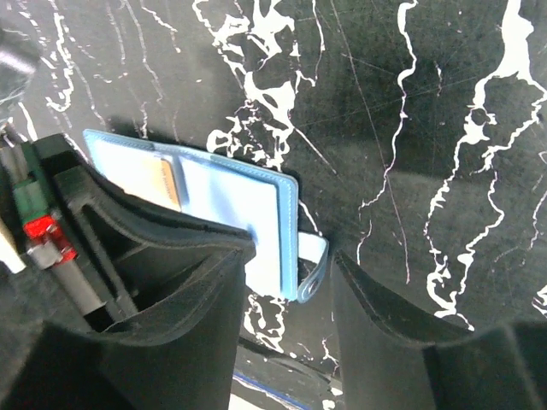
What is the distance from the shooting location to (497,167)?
0.490ft

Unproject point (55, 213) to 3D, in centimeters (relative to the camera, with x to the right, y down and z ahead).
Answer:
(-7.3, 0.3, 12.8)

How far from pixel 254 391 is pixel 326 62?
1.245 ft

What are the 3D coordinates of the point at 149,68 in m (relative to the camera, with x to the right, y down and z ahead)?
(-0.069, -0.076, 0.211)

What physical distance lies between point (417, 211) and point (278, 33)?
0.347ft

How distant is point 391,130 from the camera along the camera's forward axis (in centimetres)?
16.3

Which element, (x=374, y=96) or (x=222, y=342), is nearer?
(x=222, y=342)

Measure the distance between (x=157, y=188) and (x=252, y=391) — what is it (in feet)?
0.927

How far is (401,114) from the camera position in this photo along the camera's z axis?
0.156 m

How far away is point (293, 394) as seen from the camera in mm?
383

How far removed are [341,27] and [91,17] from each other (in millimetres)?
146

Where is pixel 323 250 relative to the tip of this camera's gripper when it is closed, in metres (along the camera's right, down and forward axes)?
(0.025, 0.007, 0.076)

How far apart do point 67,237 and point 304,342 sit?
0.739 ft

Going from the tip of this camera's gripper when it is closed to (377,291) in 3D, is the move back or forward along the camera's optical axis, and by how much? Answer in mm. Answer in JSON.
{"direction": "back", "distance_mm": 53}

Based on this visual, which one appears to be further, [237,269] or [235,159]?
[235,159]

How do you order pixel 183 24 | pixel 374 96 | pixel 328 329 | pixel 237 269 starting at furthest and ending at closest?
pixel 328 329 > pixel 183 24 > pixel 374 96 > pixel 237 269

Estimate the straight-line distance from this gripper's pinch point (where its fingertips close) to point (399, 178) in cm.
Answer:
6.9

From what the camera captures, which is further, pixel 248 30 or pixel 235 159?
pixel 235 159

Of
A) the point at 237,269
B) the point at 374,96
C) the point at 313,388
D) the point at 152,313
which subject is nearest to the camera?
the point at 152,313

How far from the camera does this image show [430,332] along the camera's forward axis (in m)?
0.067

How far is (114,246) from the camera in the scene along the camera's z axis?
16.1 centimetres

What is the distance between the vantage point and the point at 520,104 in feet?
0.433

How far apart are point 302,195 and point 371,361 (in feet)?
0.481

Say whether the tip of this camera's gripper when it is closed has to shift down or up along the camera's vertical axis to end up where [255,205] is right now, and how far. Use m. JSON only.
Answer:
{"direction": "up", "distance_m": 0.020}

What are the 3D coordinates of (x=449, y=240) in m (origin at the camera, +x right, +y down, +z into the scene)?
(0.089, 0.018, 0.181)

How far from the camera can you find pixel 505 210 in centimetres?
15.8

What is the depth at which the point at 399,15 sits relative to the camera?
0.136 metres
